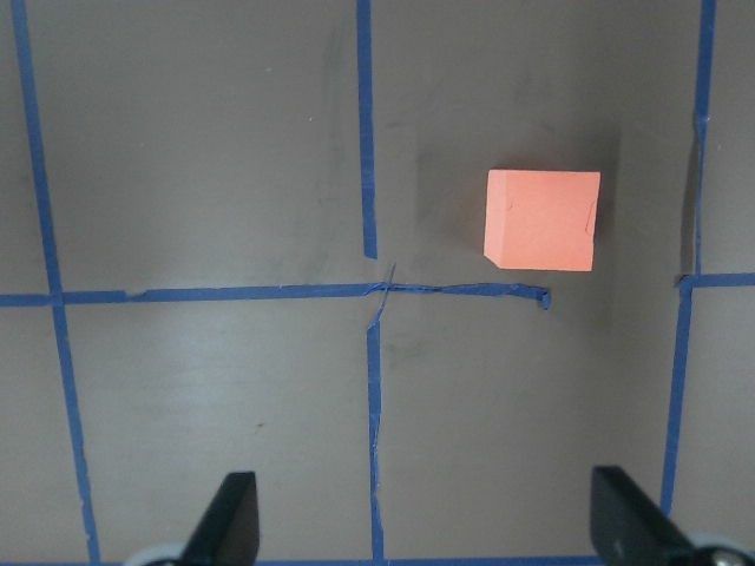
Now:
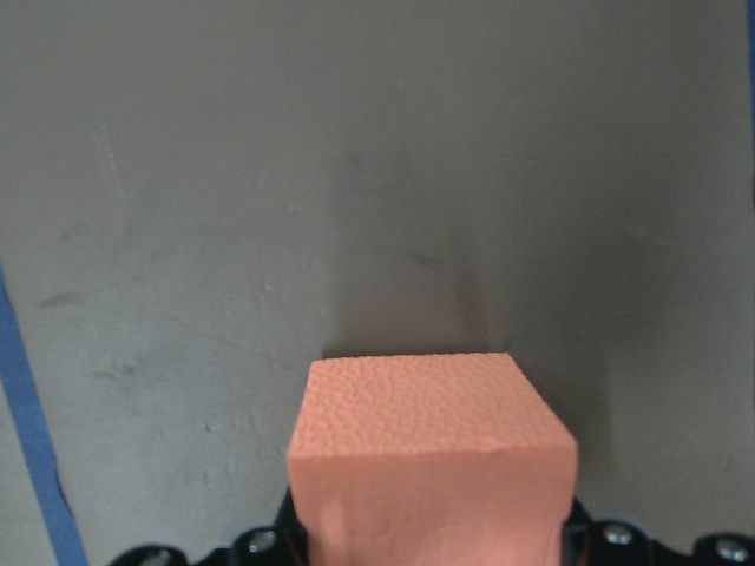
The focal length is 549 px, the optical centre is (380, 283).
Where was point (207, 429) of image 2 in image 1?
[439, 194]
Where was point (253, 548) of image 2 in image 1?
on the gripper
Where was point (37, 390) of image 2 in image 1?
[371, 166]
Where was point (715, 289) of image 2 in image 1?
[670, 159]
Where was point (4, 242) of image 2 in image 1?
[372, 98]
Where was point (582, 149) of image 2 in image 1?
[620, 89]
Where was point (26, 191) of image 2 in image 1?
[386, 78]
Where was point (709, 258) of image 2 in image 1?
[669, 144]
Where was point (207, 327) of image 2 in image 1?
[449, 147]
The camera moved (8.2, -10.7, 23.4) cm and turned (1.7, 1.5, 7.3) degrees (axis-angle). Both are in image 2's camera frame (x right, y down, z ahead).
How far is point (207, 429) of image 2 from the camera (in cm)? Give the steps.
In image 1: (439, 194)
Lens distortion: small
Without the rotation = (439, 194) rotated by (-1.7, -1.5, -7.3) degrees = (414, 205)
Parallax in y = 205 - 429 = -224 px
Pixels from centre = 205 - 283 = -78 px
Depth = (focal length * move down - pixels from centre * move ahead) / parallax = (549 * (-10.7) - (-78) * 23.4) / (-224) = (-5874.3 - (-1825.2)) / (-224) = -4049.1 / (-224) = 18.1 cm
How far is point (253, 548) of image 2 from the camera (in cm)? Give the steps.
In image 1: it moves with the camera, so can't triangulate
Depth: about 10.8 cm
